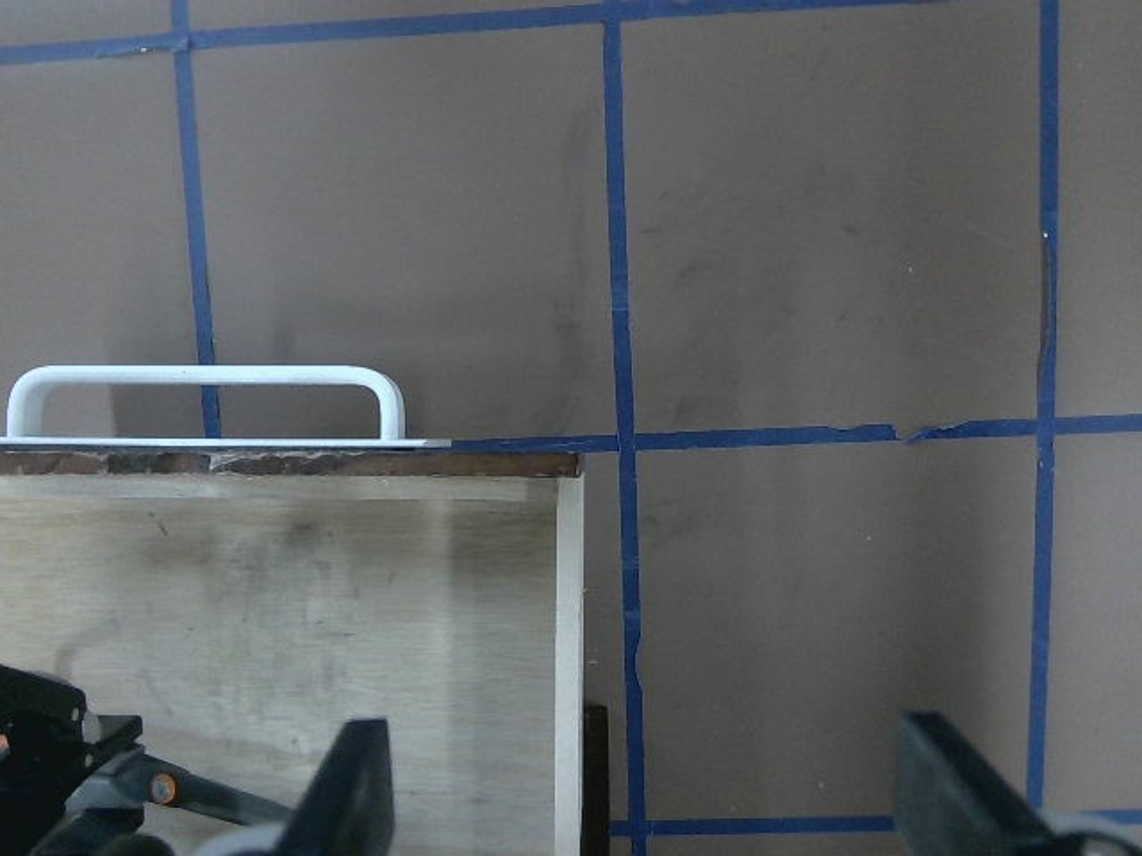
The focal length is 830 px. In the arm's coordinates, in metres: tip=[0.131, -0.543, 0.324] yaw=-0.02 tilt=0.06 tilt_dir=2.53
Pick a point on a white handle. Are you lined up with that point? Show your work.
White handle: pixel (29, 393)
Where the gripper would land: (626, 495)
Offset right in the image ≈ -0.251 m
Offset up in the image ≈ 0.067 m
Image right, in the arm's axes = (cos(yaw), sin(yaw)) = (cos(-0.02), sin(-0.02)) = (1.000, -0.020)
Image up, in the arm's axes = (-sin(yaw), cos(yaw)) = (0.020, 1.000)
Move = offset right × image right + offset up × image up = -0.251 × (1.000, -0.020) + 0.067 × (0.020, 1.000) = (-0.250, 0.072) m
Goal = tip + move = (0.131, -0.543) + (-0.250, 0.072) = (-0.119, -0.471) m
Distance to move = √((-0.250)² + 0.072²) = 0.260 m
Lined up (within 0.02 m)? 0.260 ≥ 0.02, so no
